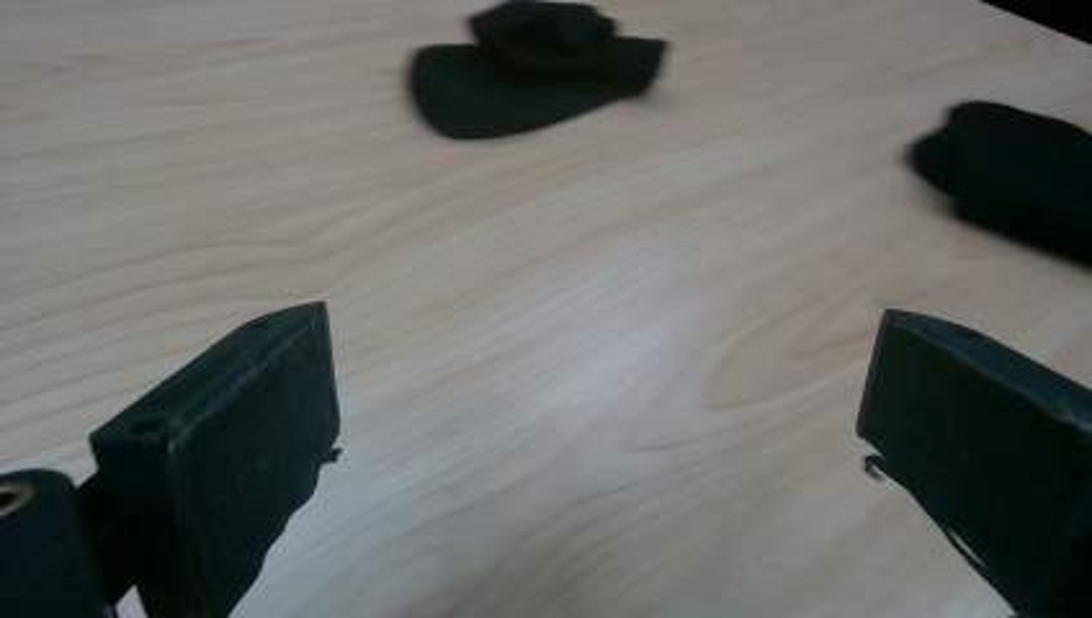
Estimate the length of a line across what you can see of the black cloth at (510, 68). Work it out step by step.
True size ≈ 10.7 cm
Edge pixels: (415, 101), (617, 33)
Size in the image = √((617 - 415)² + (101 - 33)²) = 213 px
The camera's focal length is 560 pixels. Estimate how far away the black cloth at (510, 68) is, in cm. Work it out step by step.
Distance from the camera = focal length × true size / size in the image = 560 × 10.7 / 213 = 28.1 cm
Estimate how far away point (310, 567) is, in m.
0.12
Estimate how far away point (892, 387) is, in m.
0.09
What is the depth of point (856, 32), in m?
0.40
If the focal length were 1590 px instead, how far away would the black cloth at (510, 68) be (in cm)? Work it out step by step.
Distance from the camera = focal length × true size / size in the image = 1590 × 10.7 / 213 = 79.9 cm
